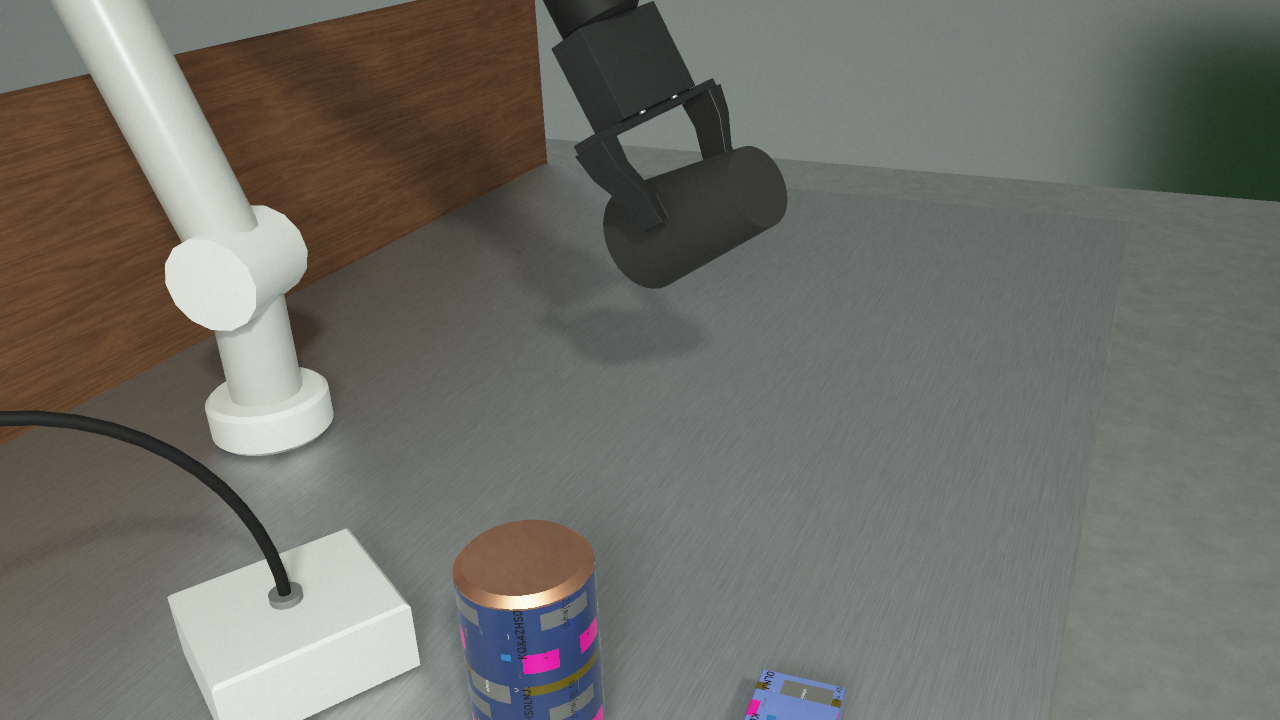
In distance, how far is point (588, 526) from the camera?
71.1cm

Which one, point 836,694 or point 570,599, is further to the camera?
point 836,694

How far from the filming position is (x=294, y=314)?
106.4 centimetres

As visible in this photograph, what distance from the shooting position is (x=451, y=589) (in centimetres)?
65.6

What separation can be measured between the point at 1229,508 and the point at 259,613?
2277mm

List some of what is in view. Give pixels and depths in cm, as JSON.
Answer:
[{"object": "cup", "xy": [698, 216], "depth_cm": 66.0}]

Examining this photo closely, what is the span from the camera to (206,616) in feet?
1.870

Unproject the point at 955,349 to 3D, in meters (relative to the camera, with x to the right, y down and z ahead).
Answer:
(0.284, -0.009, 0.936)

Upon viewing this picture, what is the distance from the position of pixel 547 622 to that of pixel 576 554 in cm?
3.5

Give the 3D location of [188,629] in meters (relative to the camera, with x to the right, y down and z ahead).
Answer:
(-0.244, 0.145, 0.561)

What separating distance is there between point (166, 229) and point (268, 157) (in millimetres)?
142

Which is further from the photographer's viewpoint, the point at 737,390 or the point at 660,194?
the point at 737,390

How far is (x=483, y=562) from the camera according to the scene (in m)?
0.479

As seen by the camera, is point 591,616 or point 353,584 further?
point 353,584

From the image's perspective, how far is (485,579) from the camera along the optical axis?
18.43 inches

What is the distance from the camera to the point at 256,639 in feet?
1.810

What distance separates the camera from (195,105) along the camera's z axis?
2.437 feet

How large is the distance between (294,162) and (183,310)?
36.1cm
